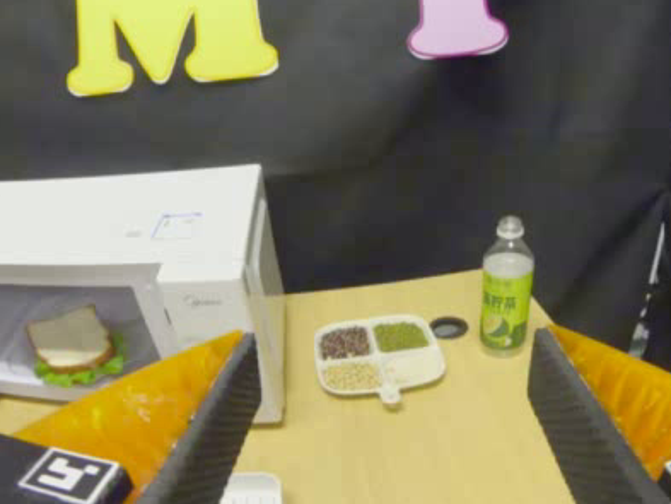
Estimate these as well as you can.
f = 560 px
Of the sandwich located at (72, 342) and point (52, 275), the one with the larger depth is the sandwich located at (72, 342).
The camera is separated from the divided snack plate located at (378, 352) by seven hundred twenty millimetres.
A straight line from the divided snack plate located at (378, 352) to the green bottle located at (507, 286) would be two hundred one millimetres long.
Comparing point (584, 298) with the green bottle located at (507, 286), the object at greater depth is point (584, 298).
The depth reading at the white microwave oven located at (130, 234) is five hundred fifty-eight millimetres.
